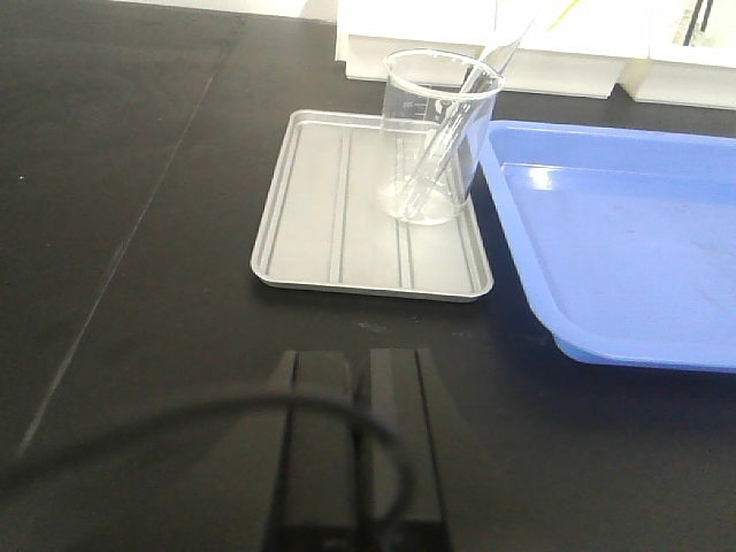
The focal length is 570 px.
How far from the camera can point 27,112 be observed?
48.3 cm

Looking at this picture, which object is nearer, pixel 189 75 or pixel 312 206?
pixel 312 206

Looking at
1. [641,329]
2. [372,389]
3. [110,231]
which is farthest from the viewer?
[110,231]

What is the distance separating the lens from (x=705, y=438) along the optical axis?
27.8 cm

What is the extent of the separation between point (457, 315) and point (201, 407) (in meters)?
0.150

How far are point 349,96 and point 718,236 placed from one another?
0.346m

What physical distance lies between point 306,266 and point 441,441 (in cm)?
27.7

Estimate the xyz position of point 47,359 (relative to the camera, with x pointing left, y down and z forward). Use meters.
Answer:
(0.149, 0.054, 0.278)

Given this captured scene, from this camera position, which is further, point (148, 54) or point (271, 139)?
point (148, 54)

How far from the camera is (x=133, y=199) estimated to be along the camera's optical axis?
0.396 m

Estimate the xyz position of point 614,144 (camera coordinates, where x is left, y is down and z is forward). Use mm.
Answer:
(-212, -86, 466)

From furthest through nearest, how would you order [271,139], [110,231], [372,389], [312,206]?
[271,139] → [312,206] → [110,231] → [372,389]

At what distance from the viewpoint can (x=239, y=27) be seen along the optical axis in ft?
2.324

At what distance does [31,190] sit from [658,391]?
409mm

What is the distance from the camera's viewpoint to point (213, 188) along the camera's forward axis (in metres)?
0.418

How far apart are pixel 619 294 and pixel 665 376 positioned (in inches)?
2.51

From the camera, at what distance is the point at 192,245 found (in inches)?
14.24

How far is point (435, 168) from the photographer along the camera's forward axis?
37.6 centimetres

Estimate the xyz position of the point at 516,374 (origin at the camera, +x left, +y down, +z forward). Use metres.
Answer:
(-0.085, 0.065, 0.297)

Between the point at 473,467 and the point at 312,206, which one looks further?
the point at 312,206

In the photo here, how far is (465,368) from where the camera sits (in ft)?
0.970

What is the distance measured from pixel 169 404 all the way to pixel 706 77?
61.4 cm

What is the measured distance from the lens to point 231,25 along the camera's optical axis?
0.709 m
